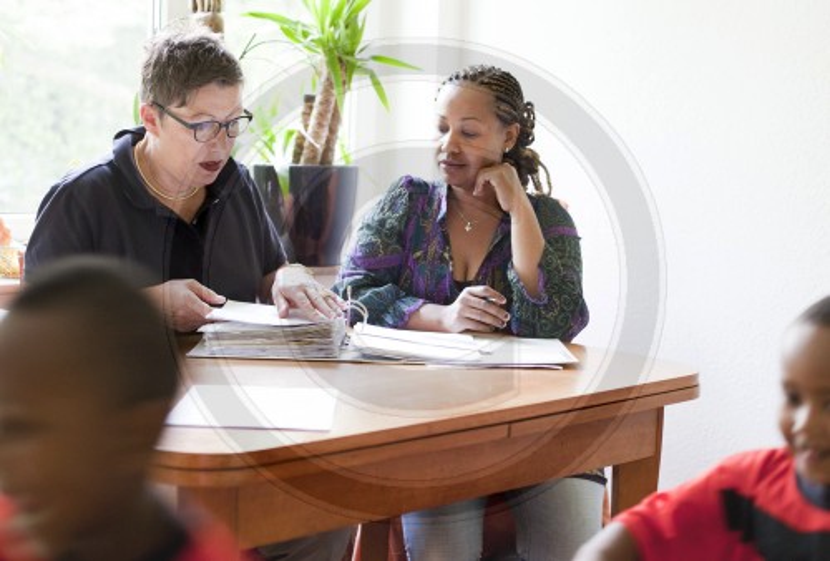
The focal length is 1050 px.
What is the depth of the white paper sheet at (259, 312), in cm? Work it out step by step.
Edges: (208, 313), (311, 322)
Physical size ~ 18.0 cm
Apparent size = sqrt((311 - 208)**2 + (322 - 313)**2) = 103 px
Depth = focal length * physical size / apparent size = 1050 * 18.0 / 103 = 183.5 cm
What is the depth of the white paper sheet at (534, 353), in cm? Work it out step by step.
Edges: (477, 358), (577, 358)
Physical size ~ 17.6 cm
Apparent size = 577 - 477 = 100 px
Depth = focal length * physical size / apparent size = 1050 * 17.6 / 100 = 184.8 cm
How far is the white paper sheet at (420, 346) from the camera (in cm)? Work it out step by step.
Edges: (350, 336), (480, 355)
Physical size ~ 23.2 cm
Apparent size = sqrt((480 - 350)**2 + (355 - 336)**2) = 131 px
Depth = focal length * physical size / apparent size = 1050 * 23.2 / 131 = 186.0 cm
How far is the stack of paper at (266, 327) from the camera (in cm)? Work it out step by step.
Edges: (198, 329), (346, 332)
Physical size ~ 24.9 cm
Apparent size = sqrt((346 - 198)**2 + (332 - 329)**2) = 148 px
Depth = focal length * physical size / apparent size = 1050 * 24.9 / 148 = 176.7 cm
